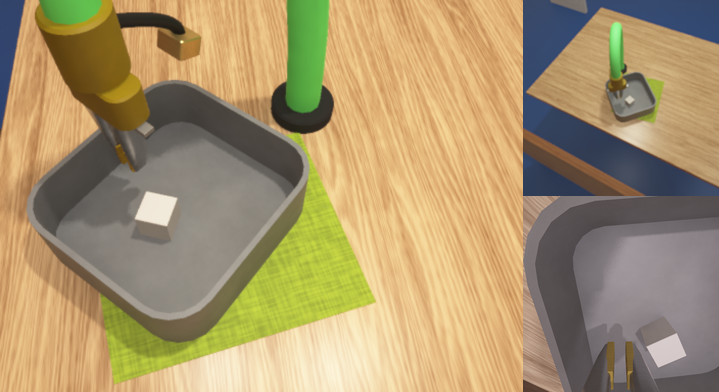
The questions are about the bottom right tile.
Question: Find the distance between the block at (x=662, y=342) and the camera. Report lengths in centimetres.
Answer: Approx. 14.8 cm.

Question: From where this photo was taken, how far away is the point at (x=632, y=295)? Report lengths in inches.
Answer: Approx. 6.6 in.

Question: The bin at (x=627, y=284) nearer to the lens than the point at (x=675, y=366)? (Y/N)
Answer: Y.

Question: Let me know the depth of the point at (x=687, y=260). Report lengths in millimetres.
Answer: Approx. 157 mm.

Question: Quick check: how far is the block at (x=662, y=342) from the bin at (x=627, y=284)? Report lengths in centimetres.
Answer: Approx. 8.3 cm.

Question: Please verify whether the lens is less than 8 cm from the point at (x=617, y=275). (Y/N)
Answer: N.

